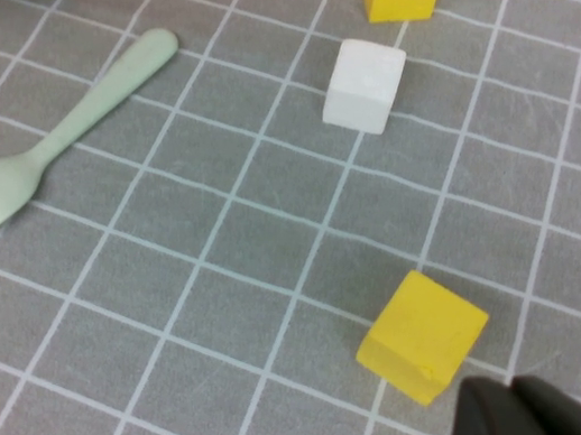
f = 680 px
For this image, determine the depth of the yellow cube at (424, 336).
26.3cm
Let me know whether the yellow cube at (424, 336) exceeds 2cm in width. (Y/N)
Y
